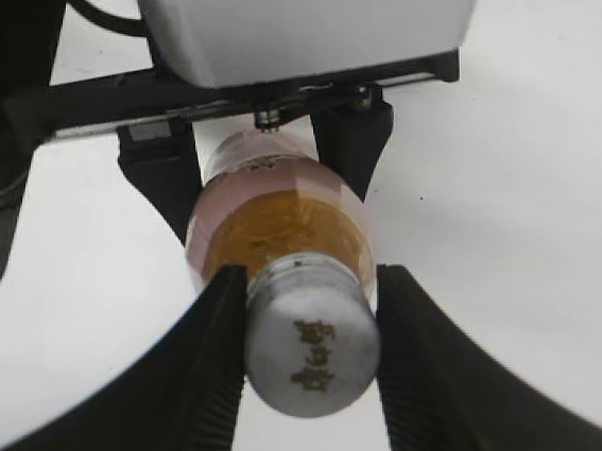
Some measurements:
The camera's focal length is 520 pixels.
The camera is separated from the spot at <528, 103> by 32cm.
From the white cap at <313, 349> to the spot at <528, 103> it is 28cm.
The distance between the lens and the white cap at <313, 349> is 10cm.
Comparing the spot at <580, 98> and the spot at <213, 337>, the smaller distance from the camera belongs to the spot at <213, 337>.
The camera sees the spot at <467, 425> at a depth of 6cm.
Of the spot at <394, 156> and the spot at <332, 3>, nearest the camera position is the spot at <332, 3>.
